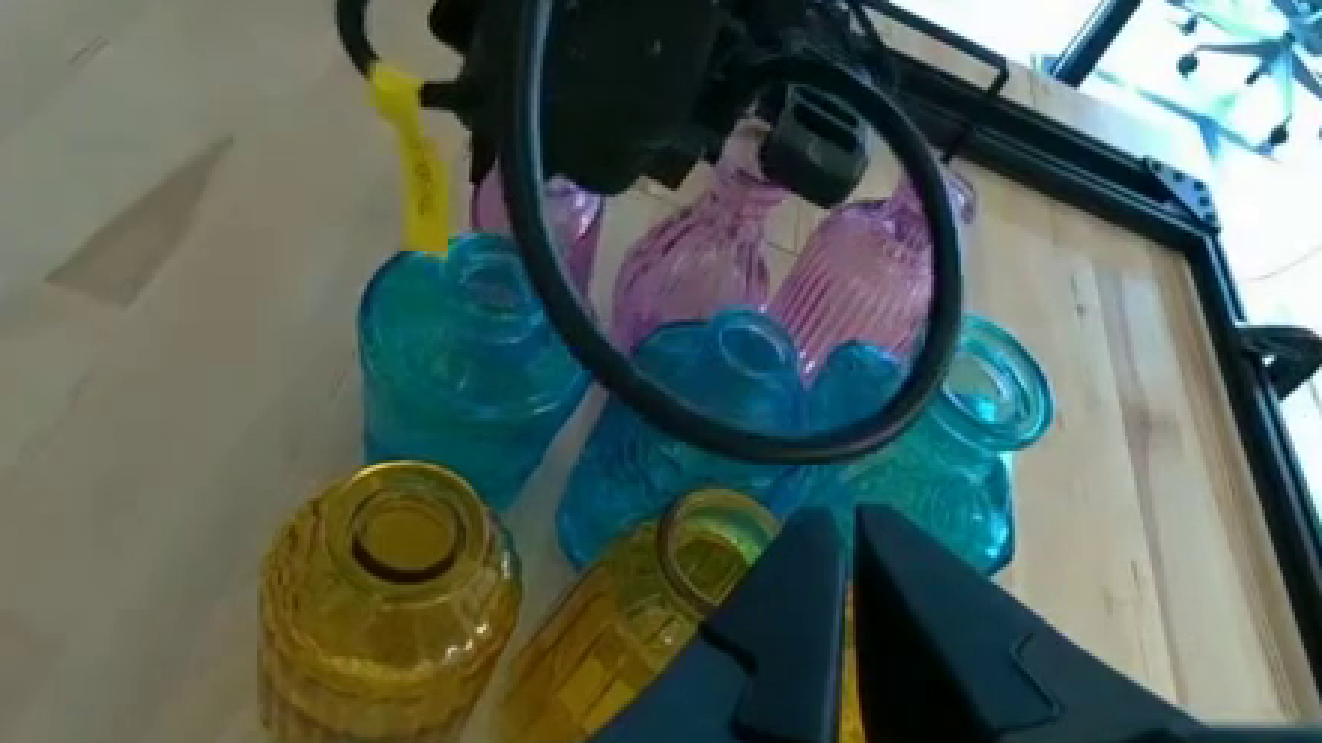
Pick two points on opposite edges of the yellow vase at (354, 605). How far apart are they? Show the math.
Physical size ~ 5.8 cm
Opposite edges: (261, 605), (517, 605)
Size in pixels = 517 - 261 = 256 px
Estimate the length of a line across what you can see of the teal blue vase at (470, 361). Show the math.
Physical size ~ 6.5 cm
Opposite edges: (360, 321), (576, 400)
Size in pixels = sqrt((576 - 360)**2 + (400 - 321)**2) = 230 px
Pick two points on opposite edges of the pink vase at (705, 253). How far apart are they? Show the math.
Physical size ~ 4.7 cm
Opposite edges: (668, 219), (760, 303)
Size in pixels = sqrt((760 - 668)**2 + (303 - 219)**2) = 125 px
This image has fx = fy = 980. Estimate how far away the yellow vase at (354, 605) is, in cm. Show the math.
Depth = focal length * physical size / size in pixels = 980 * 5.8 / 256 = 22.2 cm
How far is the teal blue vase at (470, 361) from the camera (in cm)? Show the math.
Depth = focal length * physical size / size in pixels = 980 * 6.5 / 230 = 27.7 cm
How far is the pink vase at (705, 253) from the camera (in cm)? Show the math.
Depth = focal length * physical size / size in pixels = 980 * 4.7 / 125 = 36.8 cm
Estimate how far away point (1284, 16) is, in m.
3.371
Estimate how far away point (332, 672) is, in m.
0.219
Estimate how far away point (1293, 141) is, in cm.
341.5
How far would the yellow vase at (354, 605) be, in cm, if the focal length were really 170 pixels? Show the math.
Depth = focal length * physical size / size in pixels = 170 * 5.8 / 256 = 3.9 cm
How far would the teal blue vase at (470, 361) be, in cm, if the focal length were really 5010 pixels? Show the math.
Depth = focal length * physical size / size in pixels = 5010 * 6.5 / 230 = 141.6 cm
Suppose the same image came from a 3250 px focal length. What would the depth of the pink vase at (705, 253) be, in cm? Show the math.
Depth = focal length * physical size / size in pixels = 3250 * 4.7 / 125 = 122.2 cm
